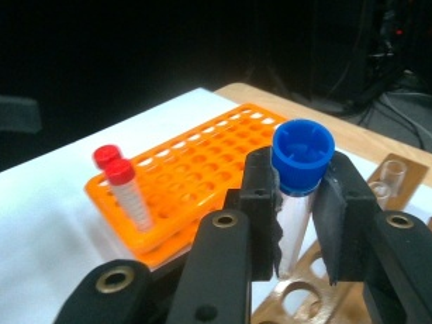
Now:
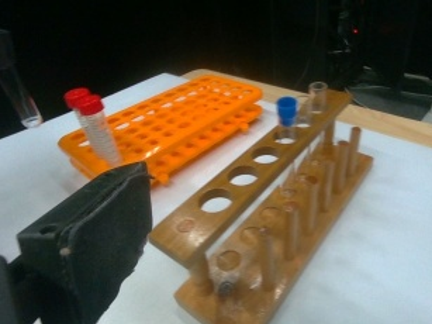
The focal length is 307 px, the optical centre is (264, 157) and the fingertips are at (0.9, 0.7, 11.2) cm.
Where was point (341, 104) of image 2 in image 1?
[418, 180]
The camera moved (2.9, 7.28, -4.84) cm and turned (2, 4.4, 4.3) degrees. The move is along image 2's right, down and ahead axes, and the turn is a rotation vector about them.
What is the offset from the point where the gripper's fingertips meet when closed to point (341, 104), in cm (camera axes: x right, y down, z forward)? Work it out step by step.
Match in image 1: (418, 180)
Lens distortion: small
Without the rotation = (418, 180) rotated by (-2, -4.4, -4.3) degrees = (392, 179)
Parallax in y = 179 − 104 = 75 px
Pixels from centre = 179 − 157 = 22 px
Depth = (focal length × move down − pixels from centre × move ahead) / parallax = (307 × 7.28 − 22 × (-4.84)) / 75 = (2234.96 − (-106.48)) / 75 = 2341.44 / 75 = 31.2 cm
Right of the camera = (x − centre x) × depth / focal length = (341 − 264) × 31.2 / 307 = 7.8 cm
Down from the camera = (y − centre y) × depth / focal length = (104 − 157) × 31.2 / 307 = -5.4 cm
From the fingertips = (right, down, depth) − fingertips = (7.8, -5.4, 31.2) − (0.9, 0.7, 11.2) = (6.9, -6.1, 20.0) cm
If I closed now, would that point be between the fingertips? no
